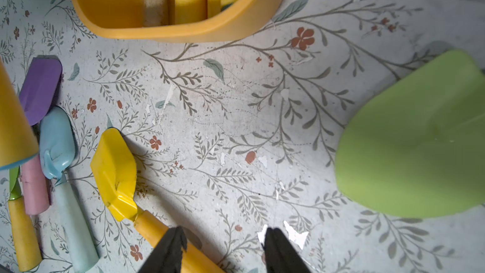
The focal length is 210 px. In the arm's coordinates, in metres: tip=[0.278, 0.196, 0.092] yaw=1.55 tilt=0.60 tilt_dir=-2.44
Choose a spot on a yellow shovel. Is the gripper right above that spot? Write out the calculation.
Yellow shovel: at (112, 162)
Going straight down, the gripper lands at: (270, 182)
Gap right in the picture ≈ -0.149 m
Gap up in the picture ≈ 0.007 m
Picture right, in the arm's axes = (cos(yaw), sin(yaw)) = (cos(1.55), sin(1.55)) = (0.021, 1.000)
Picture up, in the arm's axes = (-sin(yaw), cos(yaw)) = (-1.000, 0.021)
Move = gap right * picture right + gap up * picture up = -0.149 * (0.021, 1.000) + 0.007 * (-1.000, 0.021) = (-0.010, -0.149) m
Target = tip + move = (0.278, 0.196) + (-0.010, -0.149) = (0.268, 0.047) m
Length of the move = sqrt((-0.010)^2 + (-0.149)^2) = 0.149 m
Lined up (within 0.02 m)? 0.149 >= 0.02, so no
